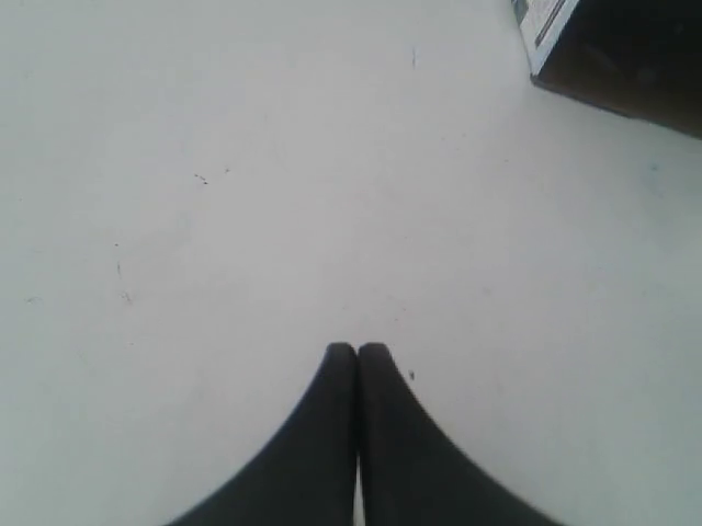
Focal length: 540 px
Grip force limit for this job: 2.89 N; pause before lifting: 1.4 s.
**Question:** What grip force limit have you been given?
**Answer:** 2.89 N

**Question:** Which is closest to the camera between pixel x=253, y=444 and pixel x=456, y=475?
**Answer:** Pixel x=456, y=475 is closest.

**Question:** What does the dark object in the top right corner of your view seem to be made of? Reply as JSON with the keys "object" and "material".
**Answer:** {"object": "dark object in the top right corner", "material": "unclear, possibly plastic or cardboard"}

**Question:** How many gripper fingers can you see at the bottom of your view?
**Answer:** I can see two gripper fingers.

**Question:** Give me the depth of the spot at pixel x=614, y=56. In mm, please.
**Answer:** 449 millimetres, roughly.

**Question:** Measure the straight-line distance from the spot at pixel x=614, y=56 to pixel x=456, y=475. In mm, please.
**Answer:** Around 467 millimetres, point to point.

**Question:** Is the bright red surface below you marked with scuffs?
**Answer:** It's whitish, not red, but yes.

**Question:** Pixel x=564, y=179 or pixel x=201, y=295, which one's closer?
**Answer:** Going with pixel x=201, y=295.

